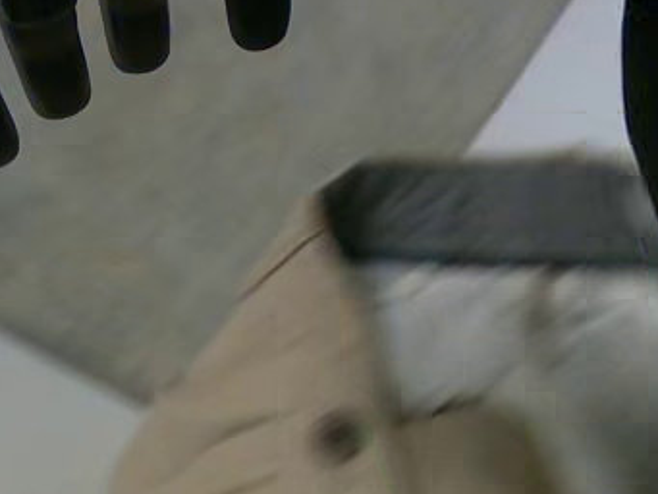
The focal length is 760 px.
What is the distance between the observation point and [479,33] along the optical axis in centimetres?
64.5

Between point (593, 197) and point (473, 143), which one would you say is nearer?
point (593, 197)

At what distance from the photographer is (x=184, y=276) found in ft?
2.13

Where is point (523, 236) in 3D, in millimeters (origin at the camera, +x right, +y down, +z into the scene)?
(75, -3, 302)

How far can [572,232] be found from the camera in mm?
289

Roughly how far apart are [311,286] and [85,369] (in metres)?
0.44

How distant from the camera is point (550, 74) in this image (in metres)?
0.60

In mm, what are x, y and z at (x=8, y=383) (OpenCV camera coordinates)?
(-253, 107, 575)

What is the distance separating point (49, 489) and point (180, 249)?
22.3 cm

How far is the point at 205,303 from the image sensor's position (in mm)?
657

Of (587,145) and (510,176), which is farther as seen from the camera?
(587,145)

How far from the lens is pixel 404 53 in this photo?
63.9 centimetres

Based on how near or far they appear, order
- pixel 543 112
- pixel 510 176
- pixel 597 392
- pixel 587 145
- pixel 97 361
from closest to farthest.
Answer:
pixel 597 392, pixel 510 176, pixel 587 145, pixel 543 112, pixel 97 361

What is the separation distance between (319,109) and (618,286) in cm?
39.4

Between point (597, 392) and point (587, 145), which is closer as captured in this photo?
point (597, 392)

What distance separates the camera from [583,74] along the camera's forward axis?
54.2 centimetres

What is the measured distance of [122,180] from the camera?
0.62m

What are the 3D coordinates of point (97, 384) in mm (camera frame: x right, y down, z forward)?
(-204, 121, 647)

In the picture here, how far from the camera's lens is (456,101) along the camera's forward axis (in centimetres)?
65.4

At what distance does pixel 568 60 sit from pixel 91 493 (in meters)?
0.47

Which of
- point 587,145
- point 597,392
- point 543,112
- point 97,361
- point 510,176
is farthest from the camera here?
point 97,361

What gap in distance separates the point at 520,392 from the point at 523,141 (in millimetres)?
343

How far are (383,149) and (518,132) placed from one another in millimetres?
116
